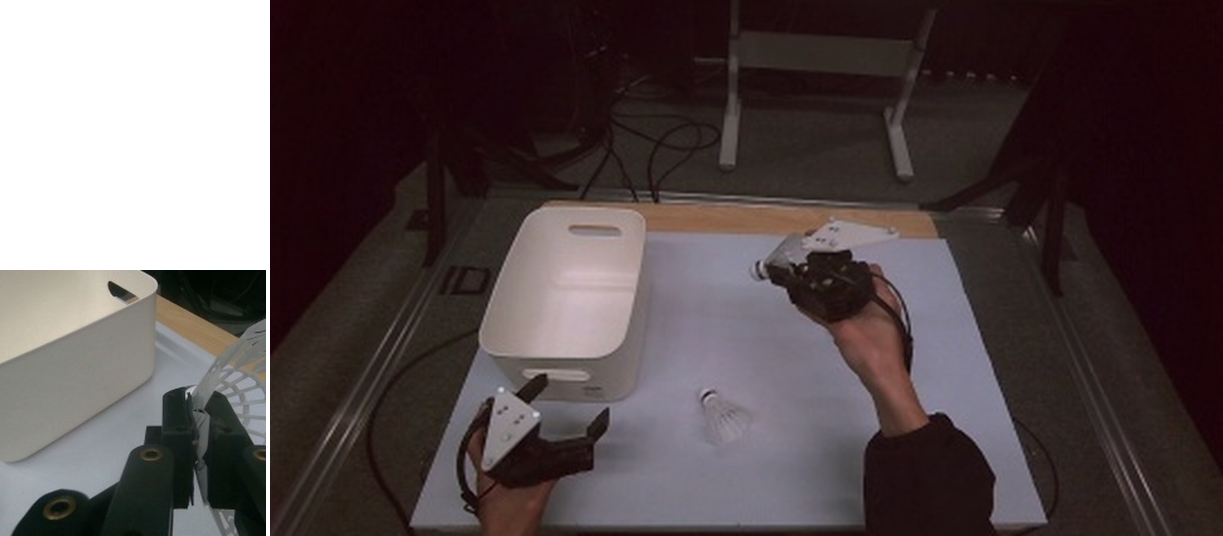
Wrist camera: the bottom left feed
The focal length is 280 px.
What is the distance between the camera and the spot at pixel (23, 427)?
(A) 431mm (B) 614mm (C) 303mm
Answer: C
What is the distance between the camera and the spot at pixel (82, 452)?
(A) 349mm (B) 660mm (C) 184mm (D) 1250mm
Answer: A
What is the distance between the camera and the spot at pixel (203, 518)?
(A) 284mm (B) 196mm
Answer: A
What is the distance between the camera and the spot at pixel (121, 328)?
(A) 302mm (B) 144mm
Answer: A
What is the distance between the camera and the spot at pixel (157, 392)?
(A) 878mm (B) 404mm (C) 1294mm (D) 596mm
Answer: B
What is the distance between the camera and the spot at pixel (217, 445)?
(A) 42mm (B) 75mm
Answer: B
